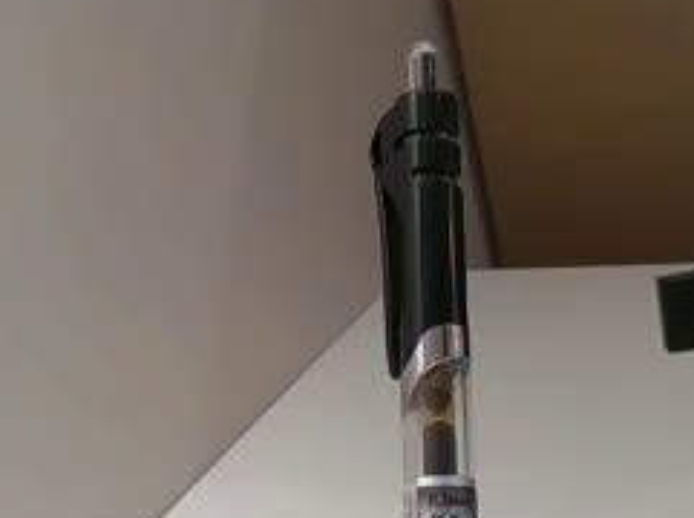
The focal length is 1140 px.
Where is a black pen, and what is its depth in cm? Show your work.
Location: (421, 130)
Endpoints: (387, 323), (465, 320)
Span in the image = √((465 - 387)² + (323 - 320)²) = 78 px
Real span ≈ 1.3 cm
Depth = focal length · real span / span in the image = 1140 · 1.3 / 78 = 19.0 cm
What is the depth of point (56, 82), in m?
0.549
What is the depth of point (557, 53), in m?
0.870
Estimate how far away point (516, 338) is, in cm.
71.8
